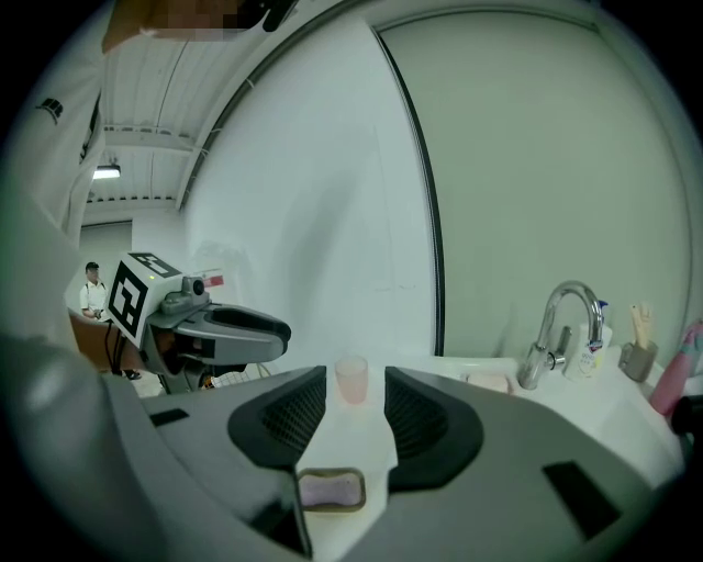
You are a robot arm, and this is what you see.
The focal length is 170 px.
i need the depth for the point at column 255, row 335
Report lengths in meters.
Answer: 0.13
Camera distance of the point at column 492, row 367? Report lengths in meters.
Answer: 0.31
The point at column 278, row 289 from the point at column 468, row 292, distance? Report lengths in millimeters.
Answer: 742
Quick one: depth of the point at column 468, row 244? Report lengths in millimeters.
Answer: 440
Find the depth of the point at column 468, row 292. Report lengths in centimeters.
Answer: 46
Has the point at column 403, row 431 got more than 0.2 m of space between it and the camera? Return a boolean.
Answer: false
